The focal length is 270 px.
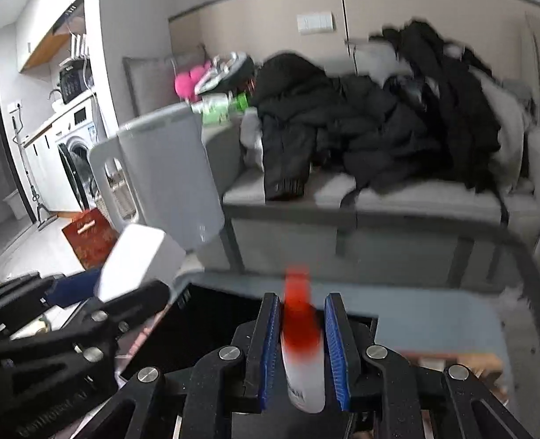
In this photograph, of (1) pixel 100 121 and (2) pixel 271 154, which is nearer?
(2) pixel 271 154

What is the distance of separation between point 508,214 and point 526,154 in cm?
26.5

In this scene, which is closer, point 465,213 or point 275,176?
point 465,213

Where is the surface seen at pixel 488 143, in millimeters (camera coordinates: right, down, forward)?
(521, -199, 479)

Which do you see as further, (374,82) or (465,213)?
(374,82)

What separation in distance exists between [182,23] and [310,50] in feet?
2.654

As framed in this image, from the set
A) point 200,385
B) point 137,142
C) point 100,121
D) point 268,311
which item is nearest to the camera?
point 200,385

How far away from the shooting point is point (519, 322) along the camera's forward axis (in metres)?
0.186

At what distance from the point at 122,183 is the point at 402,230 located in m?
0.960

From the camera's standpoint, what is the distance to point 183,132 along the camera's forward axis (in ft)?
1.211

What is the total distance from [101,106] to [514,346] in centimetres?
159.9

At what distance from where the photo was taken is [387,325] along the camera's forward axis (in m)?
0.277

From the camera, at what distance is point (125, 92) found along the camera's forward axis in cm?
110.9

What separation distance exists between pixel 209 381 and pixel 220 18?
5.268ft

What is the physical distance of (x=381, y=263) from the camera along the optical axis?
37.1cm

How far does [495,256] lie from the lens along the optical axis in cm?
28.6

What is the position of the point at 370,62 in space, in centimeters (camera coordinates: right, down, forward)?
(33.7, -56.4, 79.5)

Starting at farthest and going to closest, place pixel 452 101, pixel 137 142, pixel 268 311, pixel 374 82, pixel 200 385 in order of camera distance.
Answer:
pixel 374 82 > pixel 452 101 > pixel 137 142 > pixel 268 311 > pixel 200 385

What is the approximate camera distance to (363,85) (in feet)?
2.525

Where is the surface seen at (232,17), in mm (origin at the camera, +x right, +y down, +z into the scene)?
(-231, -1072, 1137)

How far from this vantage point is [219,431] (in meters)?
0.046

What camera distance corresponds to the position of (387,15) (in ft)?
2.871

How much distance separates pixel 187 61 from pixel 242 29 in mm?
329
